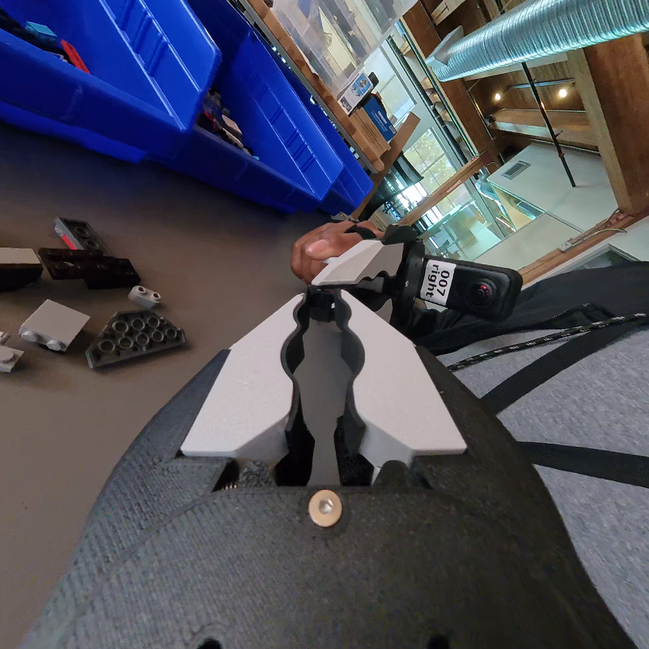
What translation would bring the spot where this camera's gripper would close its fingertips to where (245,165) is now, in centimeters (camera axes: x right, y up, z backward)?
(-7.7, 13.7, -11.0)

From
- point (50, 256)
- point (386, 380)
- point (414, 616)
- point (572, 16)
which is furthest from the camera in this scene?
point (572, 16)

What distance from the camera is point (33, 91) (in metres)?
0.14

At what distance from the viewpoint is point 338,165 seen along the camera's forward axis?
14.64 inches

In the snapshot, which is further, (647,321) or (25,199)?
(647,321)

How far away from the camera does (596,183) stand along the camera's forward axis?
3.81m

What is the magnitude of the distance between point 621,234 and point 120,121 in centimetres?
494.5

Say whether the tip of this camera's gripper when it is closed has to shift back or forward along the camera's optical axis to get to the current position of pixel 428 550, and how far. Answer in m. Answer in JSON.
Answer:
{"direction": "back", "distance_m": 0.107}

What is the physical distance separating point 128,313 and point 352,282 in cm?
12.2

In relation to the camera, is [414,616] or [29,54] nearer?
[414,616]

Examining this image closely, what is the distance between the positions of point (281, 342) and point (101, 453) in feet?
0.30

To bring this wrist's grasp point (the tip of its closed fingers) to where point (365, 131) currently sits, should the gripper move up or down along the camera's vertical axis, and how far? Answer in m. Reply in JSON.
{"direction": "up", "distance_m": 0.928}

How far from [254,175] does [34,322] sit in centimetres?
23.3

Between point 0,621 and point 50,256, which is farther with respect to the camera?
point 50,256

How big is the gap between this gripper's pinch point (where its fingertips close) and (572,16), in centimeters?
346.3

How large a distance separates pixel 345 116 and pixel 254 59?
3.521ft

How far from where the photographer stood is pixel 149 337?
0.487 ft

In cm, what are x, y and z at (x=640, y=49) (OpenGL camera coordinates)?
(282.9, 246.8, -244.1)

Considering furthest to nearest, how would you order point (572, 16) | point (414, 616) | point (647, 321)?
1. point (572, 16)
2. point (647, 321)
3. point (414, 616)

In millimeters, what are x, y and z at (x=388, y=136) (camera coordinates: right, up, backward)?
(318, 939, -1359)

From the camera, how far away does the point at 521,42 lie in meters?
2.65

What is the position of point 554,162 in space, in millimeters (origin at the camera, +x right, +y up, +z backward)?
(3759, 2643, -4449)

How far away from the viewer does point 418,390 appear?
3.10 inches

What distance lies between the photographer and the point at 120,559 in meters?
0.04

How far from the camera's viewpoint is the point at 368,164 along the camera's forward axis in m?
1.38

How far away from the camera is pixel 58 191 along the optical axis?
0.16m

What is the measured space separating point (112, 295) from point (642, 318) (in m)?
0.37
